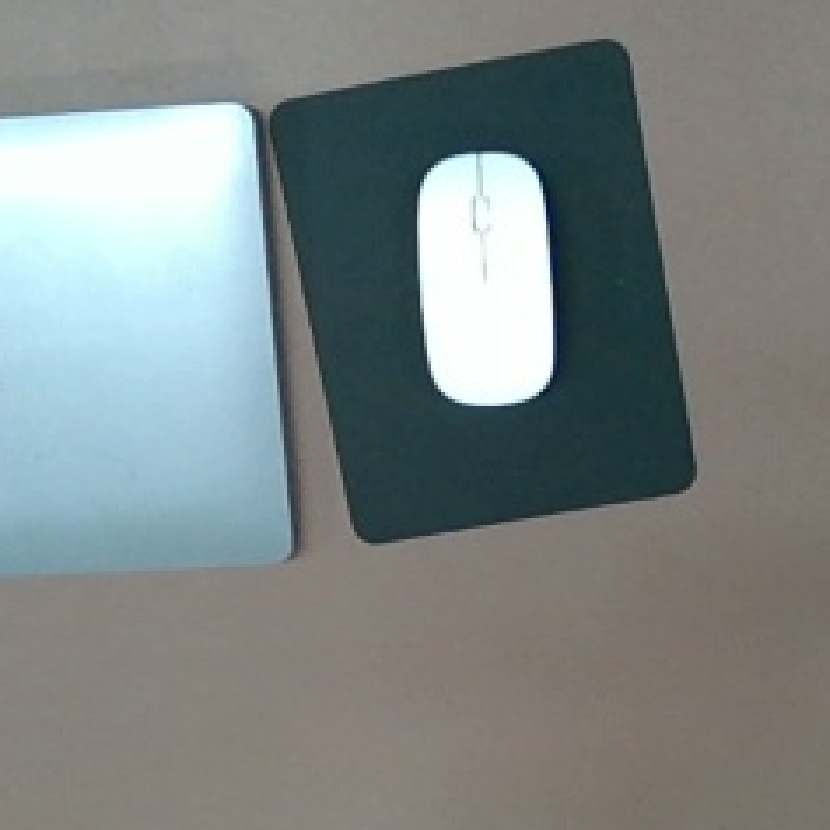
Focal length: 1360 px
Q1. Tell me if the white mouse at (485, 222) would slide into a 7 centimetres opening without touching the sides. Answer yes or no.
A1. Yes.

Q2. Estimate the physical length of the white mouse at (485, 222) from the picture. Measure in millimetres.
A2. 111

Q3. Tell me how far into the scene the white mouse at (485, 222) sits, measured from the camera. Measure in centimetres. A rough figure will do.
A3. 59

